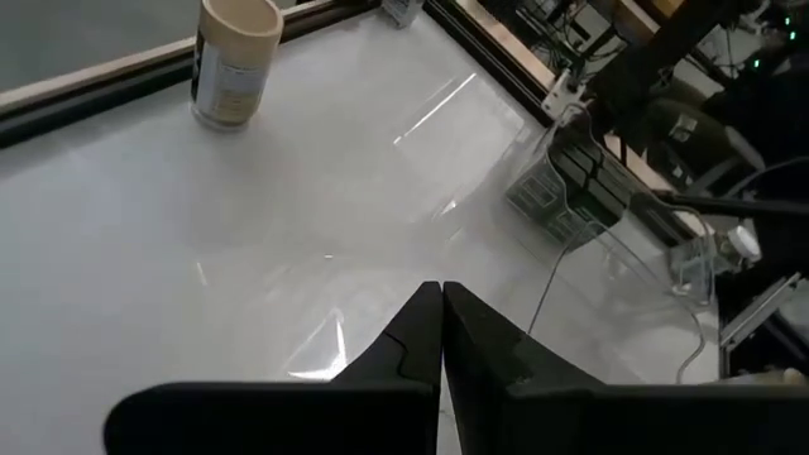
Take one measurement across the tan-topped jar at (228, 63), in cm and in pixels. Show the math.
Physical span ~ 5.8 cm
Endpoints: (194, 59), (269, 68)
Span in pixels = sqrt((269 - 194)**2 + (68 - 59)**2) = 76 px
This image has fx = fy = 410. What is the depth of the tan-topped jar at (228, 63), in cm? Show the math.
Distance from the camera = focal length * physical span / span in pixels = 410 * 5.8 / 76 = 31.3 cm
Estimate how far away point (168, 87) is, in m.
0.374
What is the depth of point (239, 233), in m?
0.341
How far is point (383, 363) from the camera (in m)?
0.063
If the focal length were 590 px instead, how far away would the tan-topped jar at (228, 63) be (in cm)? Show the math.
Distance from the camera = focal length * physical span / span in pixels = 590 * 5.8 / 76 = 45.0 cm
